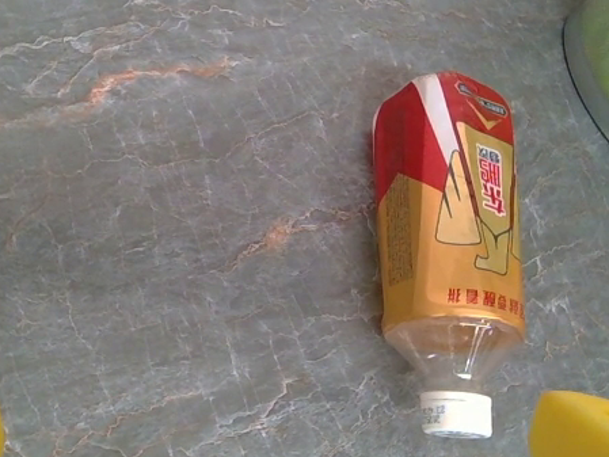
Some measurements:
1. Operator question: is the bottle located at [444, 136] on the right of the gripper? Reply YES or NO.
YES
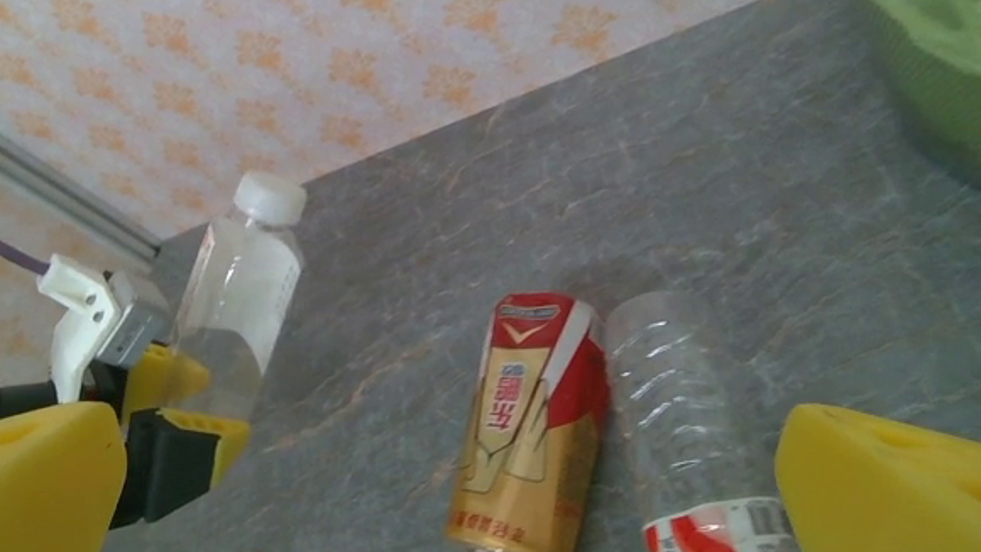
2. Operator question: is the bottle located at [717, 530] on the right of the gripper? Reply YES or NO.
YES
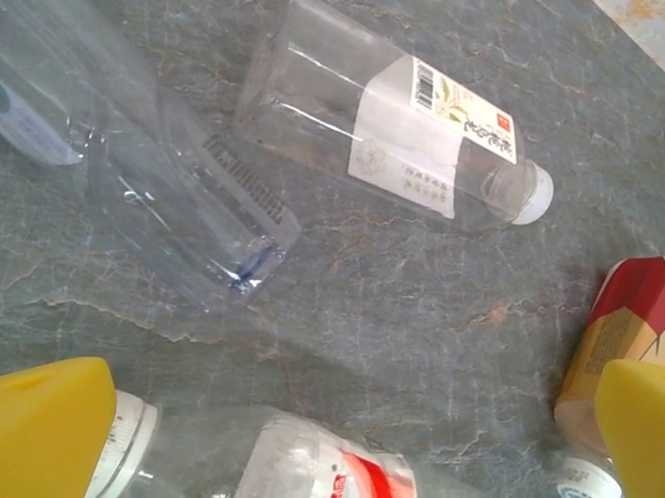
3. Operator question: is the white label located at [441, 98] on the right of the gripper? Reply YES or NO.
YES
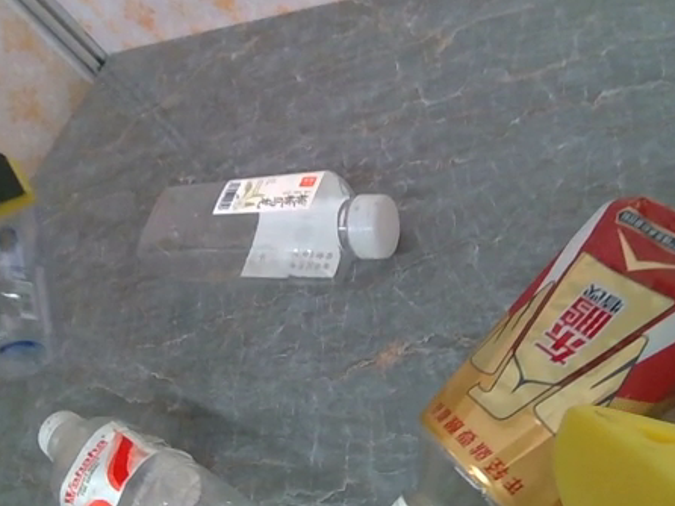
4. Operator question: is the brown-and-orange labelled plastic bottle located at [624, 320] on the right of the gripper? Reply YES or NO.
YES
